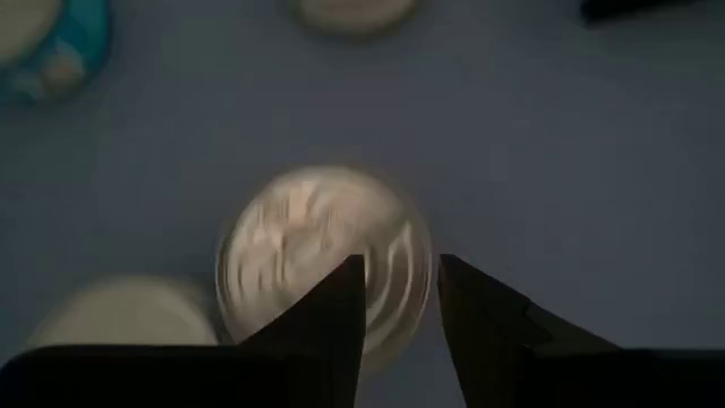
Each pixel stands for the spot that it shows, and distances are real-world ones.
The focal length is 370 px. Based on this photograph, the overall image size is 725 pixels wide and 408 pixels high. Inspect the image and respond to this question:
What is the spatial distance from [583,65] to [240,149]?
0.185m

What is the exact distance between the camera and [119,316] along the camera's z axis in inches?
5.66

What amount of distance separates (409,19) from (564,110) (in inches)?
3.74

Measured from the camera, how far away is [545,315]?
0.068 meters

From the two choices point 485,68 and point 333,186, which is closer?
point 333,186

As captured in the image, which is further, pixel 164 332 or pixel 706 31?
pixel 706 31

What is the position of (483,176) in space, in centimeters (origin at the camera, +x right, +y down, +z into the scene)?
(5.9, -1.5, 18.4)

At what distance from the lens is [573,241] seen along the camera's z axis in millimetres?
178

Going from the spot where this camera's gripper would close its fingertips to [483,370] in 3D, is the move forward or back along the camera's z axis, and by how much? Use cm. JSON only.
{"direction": "back", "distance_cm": 3.6}

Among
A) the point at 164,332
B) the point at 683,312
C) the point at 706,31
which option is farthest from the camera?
the point at 706,31

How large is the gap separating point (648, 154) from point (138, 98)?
266mm

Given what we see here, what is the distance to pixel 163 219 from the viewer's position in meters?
0.183

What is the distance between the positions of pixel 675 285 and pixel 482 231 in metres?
0.094

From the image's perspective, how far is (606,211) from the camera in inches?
7.08

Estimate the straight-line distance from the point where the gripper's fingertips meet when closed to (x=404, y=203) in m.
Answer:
0.076

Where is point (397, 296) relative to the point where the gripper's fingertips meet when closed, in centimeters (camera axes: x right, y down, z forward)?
(0.1, 1.6, 3.3)

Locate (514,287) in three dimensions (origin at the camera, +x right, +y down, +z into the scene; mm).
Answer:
(71, 38, 175)

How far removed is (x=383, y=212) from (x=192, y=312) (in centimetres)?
8.5

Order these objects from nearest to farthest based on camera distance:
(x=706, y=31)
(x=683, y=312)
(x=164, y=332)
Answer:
1. (x=164, y=332)
2. (x=683, y=312)
3. (x=706, y=31)

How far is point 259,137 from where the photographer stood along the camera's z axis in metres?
0.190

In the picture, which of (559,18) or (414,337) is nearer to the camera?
(414,337)

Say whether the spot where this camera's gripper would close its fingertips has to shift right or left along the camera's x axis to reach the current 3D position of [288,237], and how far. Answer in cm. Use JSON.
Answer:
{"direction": "left", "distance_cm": 4.1}

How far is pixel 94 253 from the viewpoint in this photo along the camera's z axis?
0.181 m

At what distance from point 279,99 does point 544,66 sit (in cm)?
14.1

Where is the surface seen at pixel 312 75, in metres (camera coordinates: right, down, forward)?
(-0.029, -0.069, 0.195)

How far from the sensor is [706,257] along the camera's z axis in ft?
0.575

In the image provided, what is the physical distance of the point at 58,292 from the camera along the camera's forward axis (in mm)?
178
